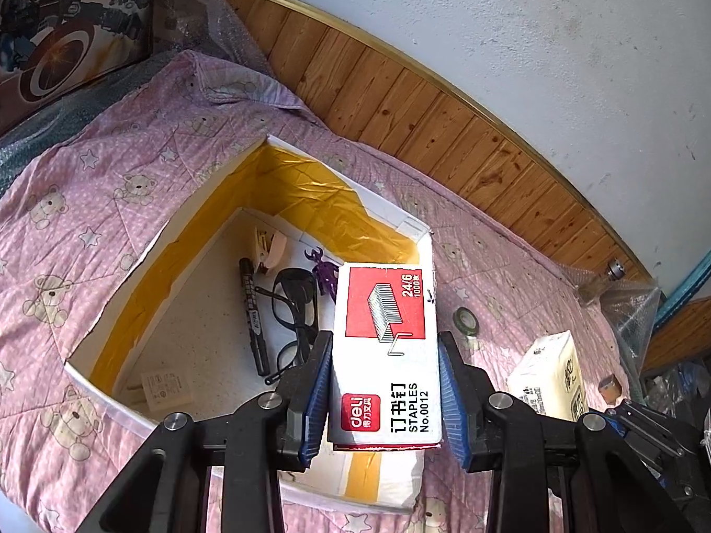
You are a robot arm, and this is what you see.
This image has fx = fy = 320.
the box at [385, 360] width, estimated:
36mm
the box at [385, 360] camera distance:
105mm
